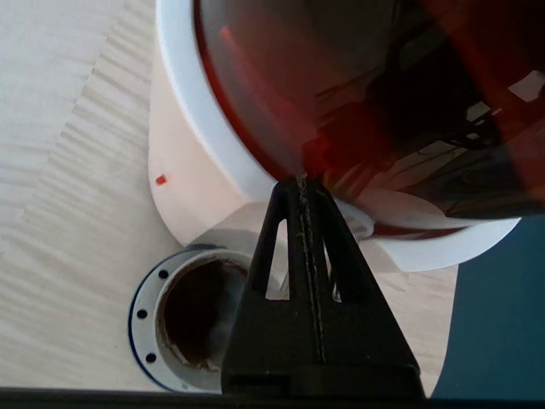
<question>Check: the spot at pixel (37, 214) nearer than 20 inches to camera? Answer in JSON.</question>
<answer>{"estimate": true}</answer>
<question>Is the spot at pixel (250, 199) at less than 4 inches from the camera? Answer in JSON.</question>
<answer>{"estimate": false}</answer>
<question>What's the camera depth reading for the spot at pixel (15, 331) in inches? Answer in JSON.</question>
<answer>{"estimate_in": 11.6}</answer>
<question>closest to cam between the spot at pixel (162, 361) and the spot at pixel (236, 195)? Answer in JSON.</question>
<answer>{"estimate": "spot at pixel (236, 195)"}</answer>
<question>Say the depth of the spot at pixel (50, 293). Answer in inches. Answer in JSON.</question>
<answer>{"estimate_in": 12.1}</answer>
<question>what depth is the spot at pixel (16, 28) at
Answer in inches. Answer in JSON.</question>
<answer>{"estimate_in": 13.2}</answer>
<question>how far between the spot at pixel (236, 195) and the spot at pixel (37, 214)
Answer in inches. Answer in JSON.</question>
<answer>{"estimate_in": 10.5}</answer>
